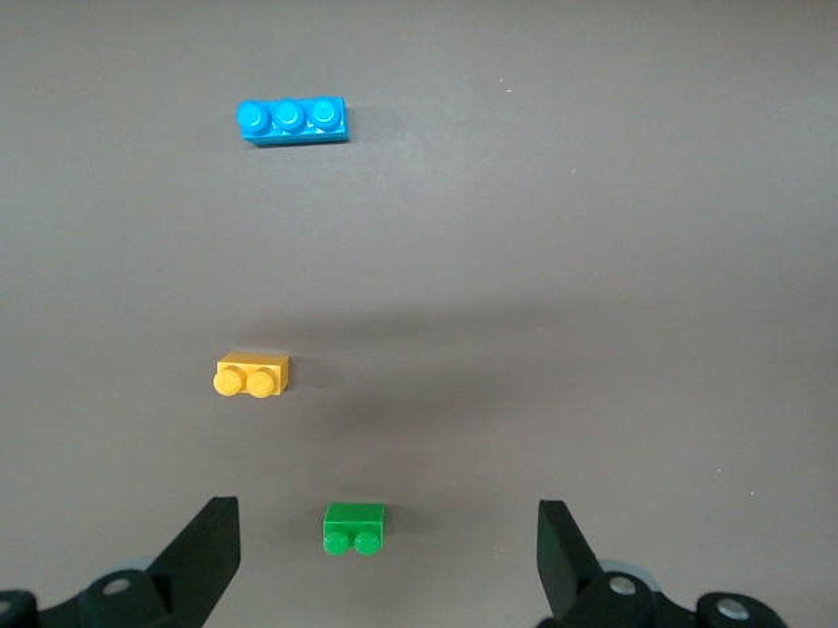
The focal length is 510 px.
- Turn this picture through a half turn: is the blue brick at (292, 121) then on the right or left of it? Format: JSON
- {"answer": "right"}
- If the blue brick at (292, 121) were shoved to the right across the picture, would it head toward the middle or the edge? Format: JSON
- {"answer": "the middle"}
